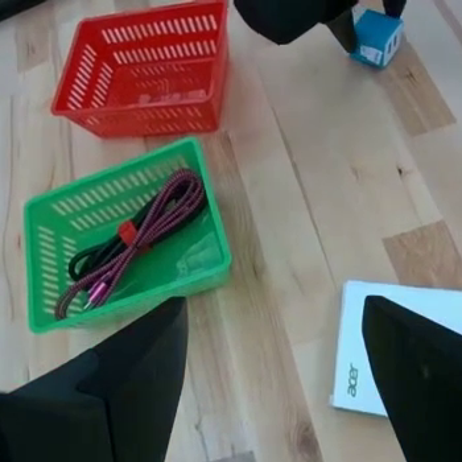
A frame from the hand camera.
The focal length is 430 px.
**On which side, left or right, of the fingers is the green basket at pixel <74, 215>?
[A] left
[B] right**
[A]

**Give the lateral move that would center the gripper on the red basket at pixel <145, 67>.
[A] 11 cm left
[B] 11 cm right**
[A]

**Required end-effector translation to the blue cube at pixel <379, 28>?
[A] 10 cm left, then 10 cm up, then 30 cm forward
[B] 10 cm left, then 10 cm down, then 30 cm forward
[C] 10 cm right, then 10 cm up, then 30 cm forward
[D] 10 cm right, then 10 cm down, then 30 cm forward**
[C]

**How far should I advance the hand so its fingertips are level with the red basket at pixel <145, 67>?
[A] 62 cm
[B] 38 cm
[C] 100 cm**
[B]

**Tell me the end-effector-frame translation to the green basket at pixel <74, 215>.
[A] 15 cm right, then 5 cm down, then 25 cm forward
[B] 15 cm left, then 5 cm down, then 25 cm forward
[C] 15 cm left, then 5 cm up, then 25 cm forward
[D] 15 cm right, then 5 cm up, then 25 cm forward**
[B]

